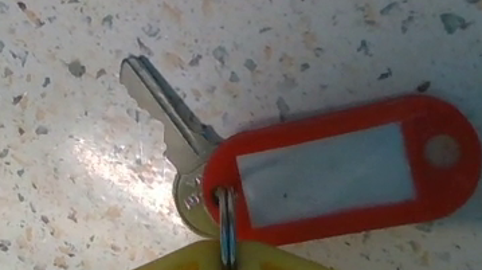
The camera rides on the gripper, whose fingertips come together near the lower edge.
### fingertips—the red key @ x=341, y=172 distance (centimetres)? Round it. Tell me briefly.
Approximately 3 centimeters.

